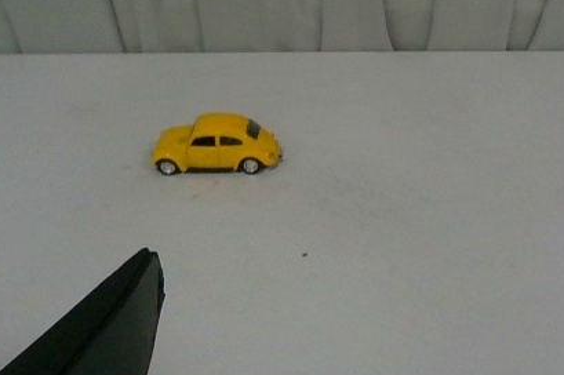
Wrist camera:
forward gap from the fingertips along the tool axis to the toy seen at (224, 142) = 33.2cm
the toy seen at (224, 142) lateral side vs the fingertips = left
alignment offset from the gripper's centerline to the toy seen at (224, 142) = left 8.8cm and down 18.0cm
